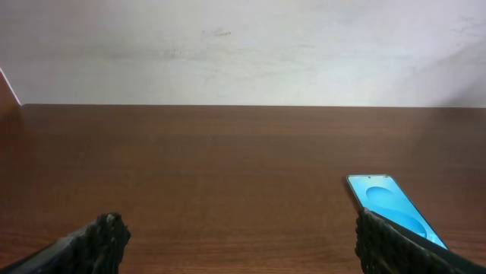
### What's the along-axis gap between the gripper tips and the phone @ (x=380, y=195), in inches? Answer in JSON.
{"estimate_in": 7.8}

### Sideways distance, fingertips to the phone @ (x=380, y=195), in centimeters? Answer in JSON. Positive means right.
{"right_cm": 19.0}

